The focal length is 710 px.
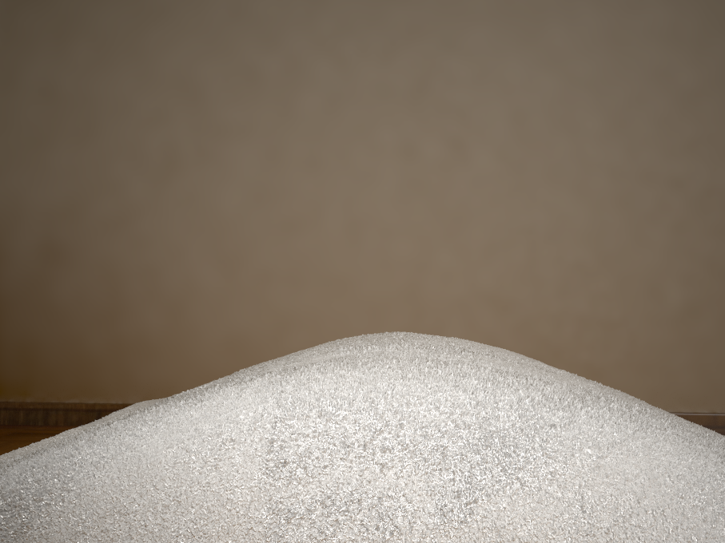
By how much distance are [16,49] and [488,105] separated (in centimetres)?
225

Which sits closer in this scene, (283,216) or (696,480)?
(696,480)

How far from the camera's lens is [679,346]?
9.86 ft

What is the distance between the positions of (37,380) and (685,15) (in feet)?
10.9

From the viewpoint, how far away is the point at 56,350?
320 cm

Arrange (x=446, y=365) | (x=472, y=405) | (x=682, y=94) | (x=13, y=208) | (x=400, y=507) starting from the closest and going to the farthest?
(x=400, y=507) → (x=472, y=405) → (x=446, y=365) → (x=682, y=94) → (x=13, y=208)

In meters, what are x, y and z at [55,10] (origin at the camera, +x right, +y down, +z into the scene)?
(-1.47, -1.25, 3.27)

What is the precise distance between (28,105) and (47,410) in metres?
1.41

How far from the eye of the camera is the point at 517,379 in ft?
1.44

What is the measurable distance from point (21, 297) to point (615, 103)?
2.80 m

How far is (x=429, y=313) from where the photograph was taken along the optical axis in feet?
10.1

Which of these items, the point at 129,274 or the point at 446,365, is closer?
the point at 446,365

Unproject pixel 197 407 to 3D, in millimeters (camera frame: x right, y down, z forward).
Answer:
(-97, 79, 420)

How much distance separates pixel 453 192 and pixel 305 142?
70 centimetres

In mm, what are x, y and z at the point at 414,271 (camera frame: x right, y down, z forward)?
(226, 0, 3097)

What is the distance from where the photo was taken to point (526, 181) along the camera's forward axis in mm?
3077

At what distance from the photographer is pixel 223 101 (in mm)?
3191

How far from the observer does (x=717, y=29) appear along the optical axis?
3044 millimetres

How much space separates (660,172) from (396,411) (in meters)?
2.99

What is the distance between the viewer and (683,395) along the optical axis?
300cm

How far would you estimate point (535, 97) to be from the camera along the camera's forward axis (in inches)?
122

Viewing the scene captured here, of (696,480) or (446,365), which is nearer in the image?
(696,480)

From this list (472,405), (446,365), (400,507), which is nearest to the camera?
(400,507)
